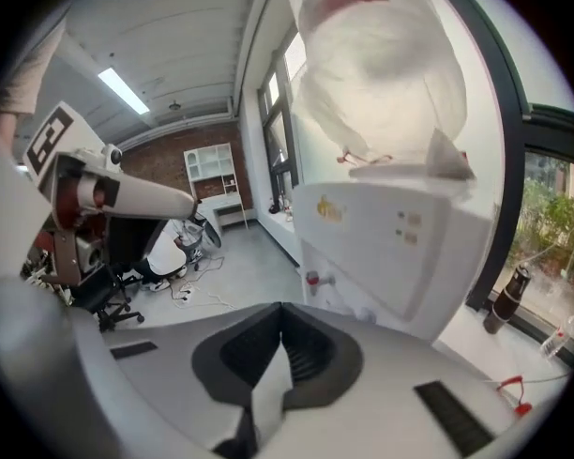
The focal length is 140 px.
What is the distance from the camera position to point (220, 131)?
8.697 feet

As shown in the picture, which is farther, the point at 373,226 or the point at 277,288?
the point at 277,288

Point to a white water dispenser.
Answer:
(385,244)

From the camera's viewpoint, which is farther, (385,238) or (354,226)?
(354,226)

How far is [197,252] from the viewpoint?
182.6 centimetres

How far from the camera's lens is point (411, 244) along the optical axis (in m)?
0.08

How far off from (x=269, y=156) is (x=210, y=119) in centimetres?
169.3

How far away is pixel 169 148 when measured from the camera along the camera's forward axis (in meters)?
2.36

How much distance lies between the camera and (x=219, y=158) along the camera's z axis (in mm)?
2683

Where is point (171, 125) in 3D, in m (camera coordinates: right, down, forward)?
(-2.323, -2.124, 2.019)

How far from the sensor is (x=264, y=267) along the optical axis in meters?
1.58

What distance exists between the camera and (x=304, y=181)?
1588mm

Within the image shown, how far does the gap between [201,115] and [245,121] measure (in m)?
1.39

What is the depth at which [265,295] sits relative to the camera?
3.859 feet

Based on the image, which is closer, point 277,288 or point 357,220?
point 357,220

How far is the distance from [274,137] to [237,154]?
4.026 ft

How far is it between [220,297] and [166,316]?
0.56m

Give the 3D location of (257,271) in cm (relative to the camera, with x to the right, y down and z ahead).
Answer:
(-32.8, 46.8, 151.7)
